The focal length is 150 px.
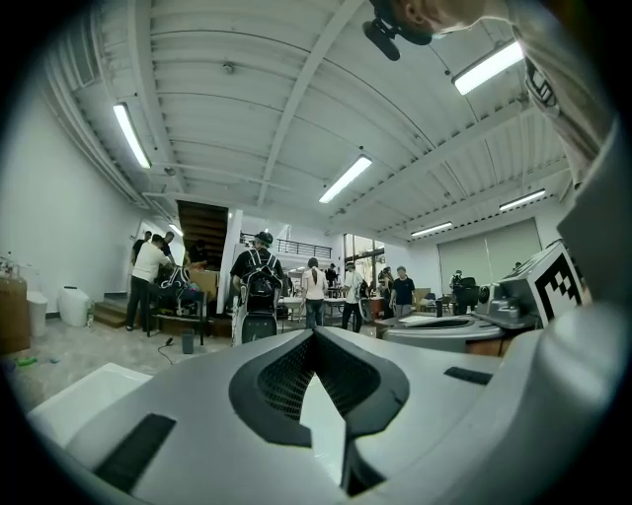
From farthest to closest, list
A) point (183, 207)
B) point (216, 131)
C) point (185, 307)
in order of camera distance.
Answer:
point (183, 207), point (185, 307), point (216, 131)

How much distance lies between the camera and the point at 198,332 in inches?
74.58

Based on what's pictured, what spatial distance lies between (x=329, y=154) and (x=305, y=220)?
5.978 ft

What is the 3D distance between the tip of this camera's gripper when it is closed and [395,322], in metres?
1.393

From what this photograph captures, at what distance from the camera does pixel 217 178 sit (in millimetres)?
2287

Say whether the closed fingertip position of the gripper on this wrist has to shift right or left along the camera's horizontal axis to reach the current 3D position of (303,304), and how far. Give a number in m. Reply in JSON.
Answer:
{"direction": "left", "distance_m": 0.248}

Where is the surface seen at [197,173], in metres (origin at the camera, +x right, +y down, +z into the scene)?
(-2.154, -1.475, 2.080)

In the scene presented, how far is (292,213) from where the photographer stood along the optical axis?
3402 millimetres

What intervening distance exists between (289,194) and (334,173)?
107.3 centimetres

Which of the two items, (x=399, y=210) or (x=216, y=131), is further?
(x=399, y=210)

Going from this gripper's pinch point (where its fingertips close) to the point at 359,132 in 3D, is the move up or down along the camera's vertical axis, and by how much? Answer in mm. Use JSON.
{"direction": "up", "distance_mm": 1550}

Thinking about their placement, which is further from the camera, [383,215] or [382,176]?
[383,215]

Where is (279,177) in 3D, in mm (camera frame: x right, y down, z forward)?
(-646, -1351, 2394)

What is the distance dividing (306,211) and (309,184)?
0.996 metres

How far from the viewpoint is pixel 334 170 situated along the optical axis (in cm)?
220.4

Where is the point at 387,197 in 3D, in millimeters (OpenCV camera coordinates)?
(1485, -1192, 2859)

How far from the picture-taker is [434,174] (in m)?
1.967

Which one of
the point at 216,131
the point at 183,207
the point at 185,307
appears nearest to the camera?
the point at 216,131

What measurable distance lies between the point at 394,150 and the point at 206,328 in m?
4.123

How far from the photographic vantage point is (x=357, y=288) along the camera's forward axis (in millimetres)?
2909

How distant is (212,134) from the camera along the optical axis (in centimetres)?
141.8

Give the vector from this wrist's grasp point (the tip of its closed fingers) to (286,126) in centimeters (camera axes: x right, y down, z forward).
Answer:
(-34.4, -148.3, 124.1)

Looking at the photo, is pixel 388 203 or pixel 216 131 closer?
pixel 216 131

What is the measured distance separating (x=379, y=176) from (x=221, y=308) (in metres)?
3.814

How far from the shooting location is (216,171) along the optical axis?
6.376 ft

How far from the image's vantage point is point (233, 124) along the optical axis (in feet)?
4.409

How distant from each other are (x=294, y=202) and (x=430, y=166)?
263.6 centimetres
